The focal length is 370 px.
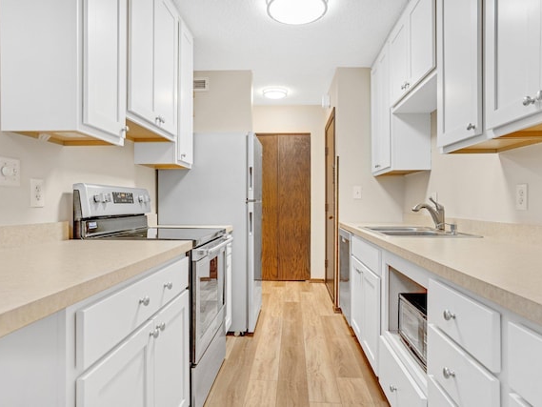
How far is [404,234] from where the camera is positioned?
95.8 inches

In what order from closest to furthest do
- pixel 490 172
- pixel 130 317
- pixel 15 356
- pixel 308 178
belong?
pixel 15 356 < pixel 130 317 < pixel 490 172 < pixel 308 178

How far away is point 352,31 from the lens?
2.76 meters

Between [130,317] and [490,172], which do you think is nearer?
[130,317]

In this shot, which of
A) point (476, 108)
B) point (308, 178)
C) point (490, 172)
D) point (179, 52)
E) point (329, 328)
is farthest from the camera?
point (308, 178)

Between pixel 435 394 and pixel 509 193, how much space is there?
1.08 meters

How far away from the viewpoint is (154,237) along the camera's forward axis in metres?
1.79

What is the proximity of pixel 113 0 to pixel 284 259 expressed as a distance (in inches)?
154

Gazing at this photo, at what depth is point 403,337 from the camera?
176 centimetres

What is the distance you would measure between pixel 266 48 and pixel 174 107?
1.09 meters

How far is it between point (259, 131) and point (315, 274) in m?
2.10

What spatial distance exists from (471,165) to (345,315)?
165 centimetres

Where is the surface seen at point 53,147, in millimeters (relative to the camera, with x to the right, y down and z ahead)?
(-976, -252, 1652)

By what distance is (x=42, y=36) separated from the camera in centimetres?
133

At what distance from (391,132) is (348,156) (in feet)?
2.17

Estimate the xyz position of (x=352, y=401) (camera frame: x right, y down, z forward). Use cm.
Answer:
(43, 104, 192)

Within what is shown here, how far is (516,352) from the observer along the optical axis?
2.55 feet

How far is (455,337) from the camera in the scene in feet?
3.45

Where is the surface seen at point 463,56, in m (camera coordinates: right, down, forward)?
(0.83, -0.63, 1.58)

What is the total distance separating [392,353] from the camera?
1718 millimetres

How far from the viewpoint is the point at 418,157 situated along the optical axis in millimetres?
2829

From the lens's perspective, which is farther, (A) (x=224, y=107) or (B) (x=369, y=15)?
(A) (x=224, y=107)

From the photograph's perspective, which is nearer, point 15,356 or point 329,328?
point 15,356
